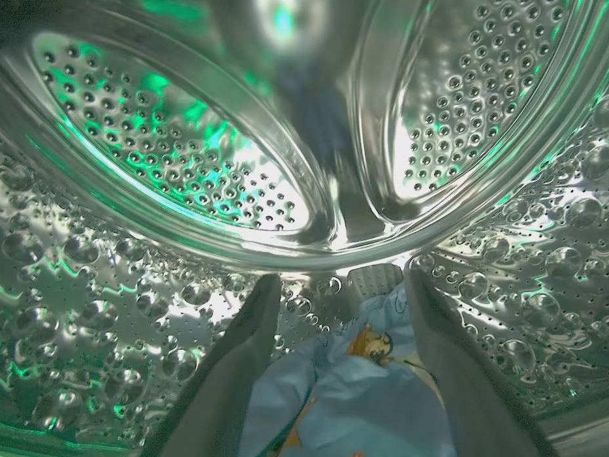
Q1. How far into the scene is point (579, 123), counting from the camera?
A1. approx. 22 cm

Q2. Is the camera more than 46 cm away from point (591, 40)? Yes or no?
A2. no

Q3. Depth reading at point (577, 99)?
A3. approx. 22 cm

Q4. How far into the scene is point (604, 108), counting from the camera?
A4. approx. 21 cm

